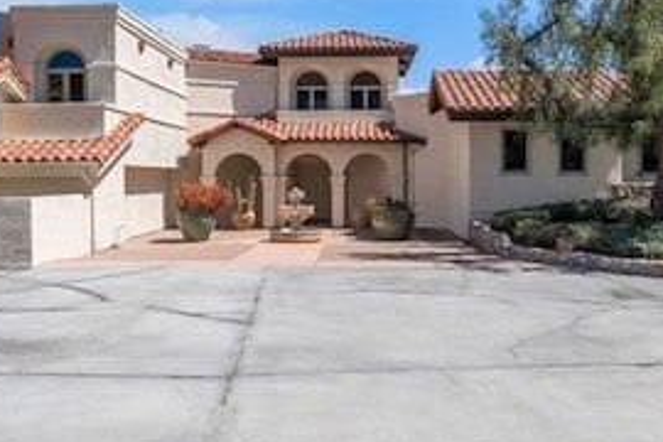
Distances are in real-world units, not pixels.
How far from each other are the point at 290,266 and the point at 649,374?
32.0ft

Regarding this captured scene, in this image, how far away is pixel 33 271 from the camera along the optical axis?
16136 mm

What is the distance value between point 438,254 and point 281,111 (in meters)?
13.1

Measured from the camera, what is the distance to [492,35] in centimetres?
1896

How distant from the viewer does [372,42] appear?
30.8 metres

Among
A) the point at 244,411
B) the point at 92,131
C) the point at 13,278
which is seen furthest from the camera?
the point at 92,131

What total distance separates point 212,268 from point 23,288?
3977 millimetres

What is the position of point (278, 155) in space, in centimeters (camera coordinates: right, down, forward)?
(-191, -236, 2774)

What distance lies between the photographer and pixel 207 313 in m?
11.2

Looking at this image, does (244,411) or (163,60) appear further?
(163,60)

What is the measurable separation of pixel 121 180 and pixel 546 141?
12.5m

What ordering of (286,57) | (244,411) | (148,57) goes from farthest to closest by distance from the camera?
(286,57) → (148,57) → (244,411)

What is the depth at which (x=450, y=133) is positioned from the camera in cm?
2538

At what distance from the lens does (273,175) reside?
90.8 ft

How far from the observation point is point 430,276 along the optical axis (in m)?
15.3

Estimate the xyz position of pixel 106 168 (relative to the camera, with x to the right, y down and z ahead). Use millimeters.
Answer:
(-6181, -1471, 21216)

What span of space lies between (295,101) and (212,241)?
9.85 m

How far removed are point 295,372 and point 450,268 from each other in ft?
29.6

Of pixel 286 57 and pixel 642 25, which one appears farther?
pixel 286 57

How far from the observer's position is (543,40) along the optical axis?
1876 centimetres

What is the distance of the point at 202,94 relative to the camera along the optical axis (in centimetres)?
3119

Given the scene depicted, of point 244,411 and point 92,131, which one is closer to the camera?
point 244,411

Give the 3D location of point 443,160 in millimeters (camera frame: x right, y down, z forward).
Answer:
(3783, -2082, 26550)
